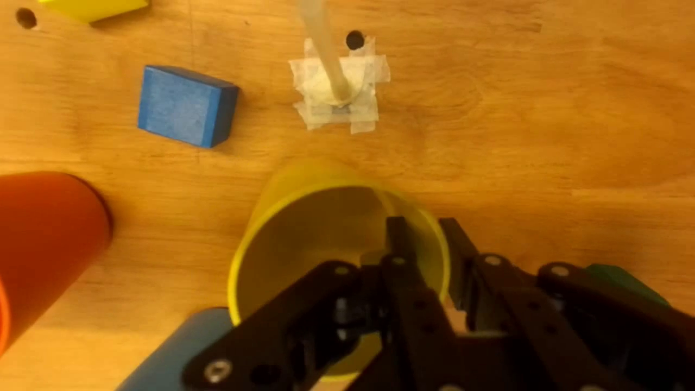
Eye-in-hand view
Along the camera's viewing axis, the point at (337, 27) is 0.195 meters out.
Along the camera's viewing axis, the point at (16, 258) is 0.151 meters out.
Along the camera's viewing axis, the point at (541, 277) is 0.121 meters out.
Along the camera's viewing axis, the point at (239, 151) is 0.214 meters out.
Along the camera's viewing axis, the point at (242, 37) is 0.197 meters out.
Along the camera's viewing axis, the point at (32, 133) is 0.212 meters out.
